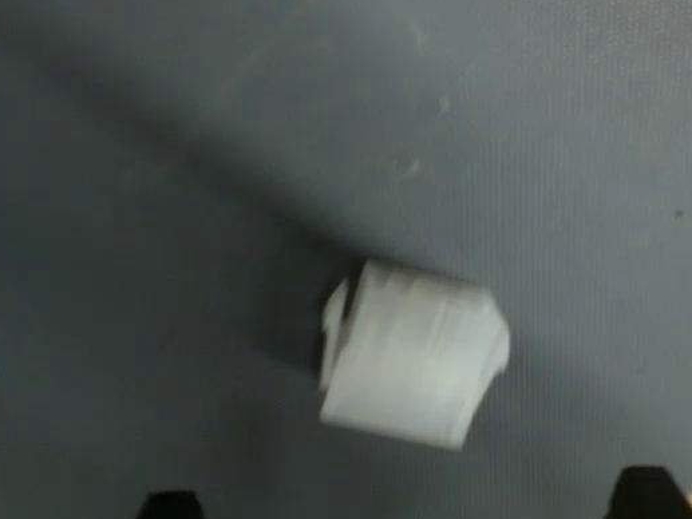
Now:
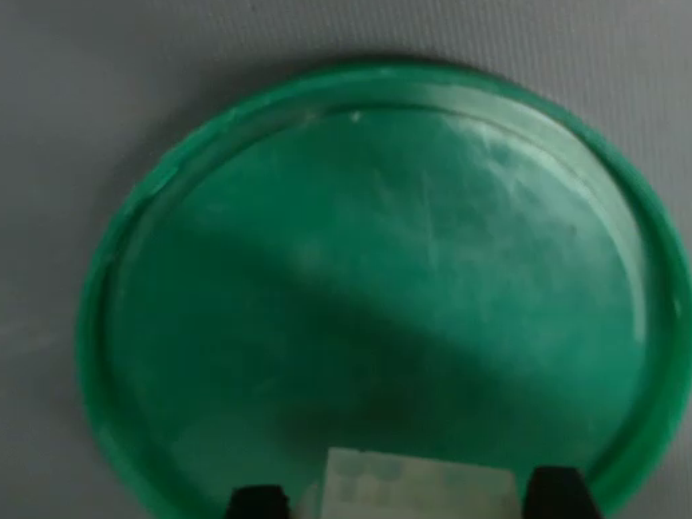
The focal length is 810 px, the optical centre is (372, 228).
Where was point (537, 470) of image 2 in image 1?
on the gripper
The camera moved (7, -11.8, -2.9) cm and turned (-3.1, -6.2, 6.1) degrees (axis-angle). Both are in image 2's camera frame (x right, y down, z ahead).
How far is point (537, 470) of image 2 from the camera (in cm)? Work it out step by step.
Match in image 1: it moves with the camera, so can't triangulate
Estimated depth ≈ 10.7 cm
